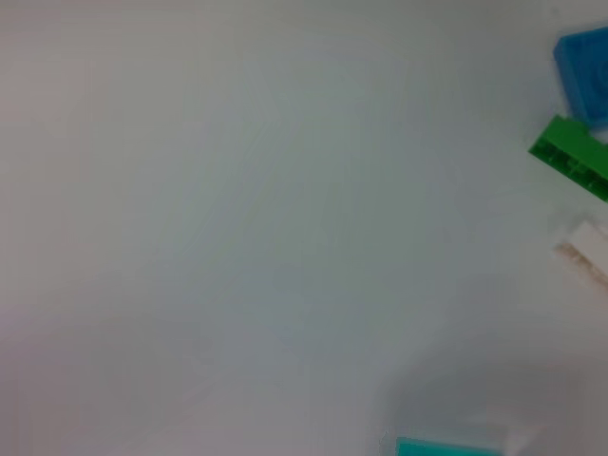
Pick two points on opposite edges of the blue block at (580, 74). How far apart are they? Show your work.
Physical span ≈ 3.1 cm
Edges: (580, 33), (580, 120)
Apparent span = 120 − 33 = 87 px
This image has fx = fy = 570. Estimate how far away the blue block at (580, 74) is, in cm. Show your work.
Depth = focal length × physical span ÷ apparent span = 570 × 3.1 ÷ 87 = 20.3 cm
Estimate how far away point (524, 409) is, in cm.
19.0
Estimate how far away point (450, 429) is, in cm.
19.1
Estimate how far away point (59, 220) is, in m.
0.219
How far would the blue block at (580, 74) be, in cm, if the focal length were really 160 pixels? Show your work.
Depth = focal length × physical span ÷ apparent span = 160 × 3.1 ÷ 87 = 5.7 cm
